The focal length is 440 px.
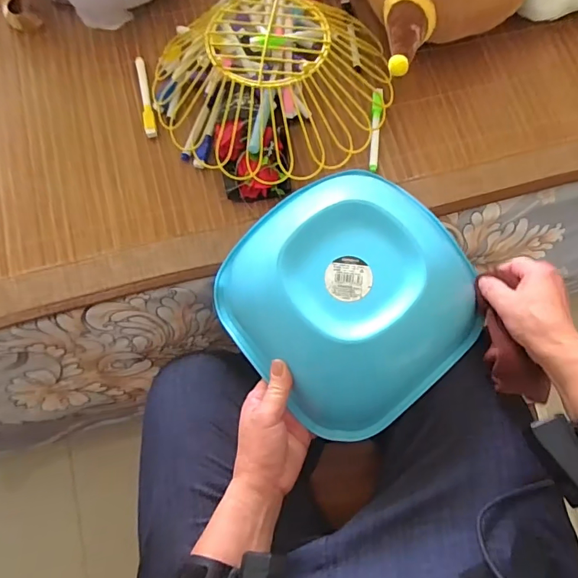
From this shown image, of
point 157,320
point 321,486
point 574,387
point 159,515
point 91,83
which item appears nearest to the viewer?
point 574,387

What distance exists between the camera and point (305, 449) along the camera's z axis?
43.5 centimetres

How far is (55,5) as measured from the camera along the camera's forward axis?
638 mm

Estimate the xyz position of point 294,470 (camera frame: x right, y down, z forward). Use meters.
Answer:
(0.007, 0.174, 0.412)

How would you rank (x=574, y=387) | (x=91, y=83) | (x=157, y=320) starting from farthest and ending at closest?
(x=91, y=83) > (x=157, y=320) > (x=574, y=387)

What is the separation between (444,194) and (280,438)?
0.338 metres

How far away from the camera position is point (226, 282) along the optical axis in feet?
1.631

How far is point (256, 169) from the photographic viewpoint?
0.510 metres

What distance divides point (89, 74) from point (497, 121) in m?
0.528

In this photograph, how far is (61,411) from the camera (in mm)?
621

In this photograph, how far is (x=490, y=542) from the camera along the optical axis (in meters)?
0.343

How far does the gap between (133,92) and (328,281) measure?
374 mm

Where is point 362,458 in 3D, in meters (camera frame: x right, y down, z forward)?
(0.093, 0.209, 0.521)

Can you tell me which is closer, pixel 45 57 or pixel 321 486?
pixel 321 486

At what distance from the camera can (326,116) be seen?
20.50 inches

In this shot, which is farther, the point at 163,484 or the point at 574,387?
the point at 163,484

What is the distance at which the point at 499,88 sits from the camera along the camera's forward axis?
0.553 meters

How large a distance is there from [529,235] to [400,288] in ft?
0.918

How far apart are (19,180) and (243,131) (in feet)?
0.908

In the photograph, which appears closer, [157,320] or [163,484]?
[163,484]

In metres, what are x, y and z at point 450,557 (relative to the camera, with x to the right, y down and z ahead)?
(0.139, 0.230, 0.349)

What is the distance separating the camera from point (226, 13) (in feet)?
1.743

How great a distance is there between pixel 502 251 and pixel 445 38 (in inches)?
10.69
